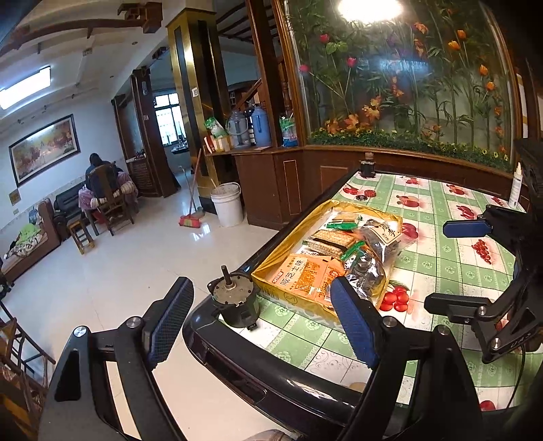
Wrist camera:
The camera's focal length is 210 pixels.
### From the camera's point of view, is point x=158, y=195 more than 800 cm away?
No

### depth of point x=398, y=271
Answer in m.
0.303

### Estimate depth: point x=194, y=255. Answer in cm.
180.7

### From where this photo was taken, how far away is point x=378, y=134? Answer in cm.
123.2

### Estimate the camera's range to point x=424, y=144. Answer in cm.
103.4

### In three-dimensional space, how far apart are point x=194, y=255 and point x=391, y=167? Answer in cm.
174.9

